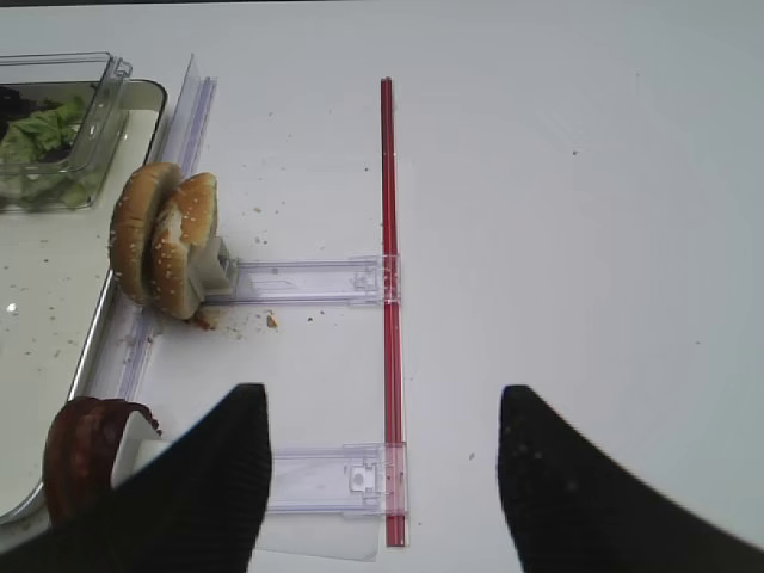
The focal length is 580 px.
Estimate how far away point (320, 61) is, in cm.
55.7
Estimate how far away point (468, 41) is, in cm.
57.2
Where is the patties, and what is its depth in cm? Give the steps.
Position in the image: (84, 458)
Edge pixels: (52, 425), (110, 474)
Size in the image = √((110 - 52)² + (474 - 425)²) = 76 px
Real size ≈ 3.7 cm
Distance = focal length × real size / size in the image = 580 × 3.7 / 76 = 28.2 cm
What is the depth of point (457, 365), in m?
0.37
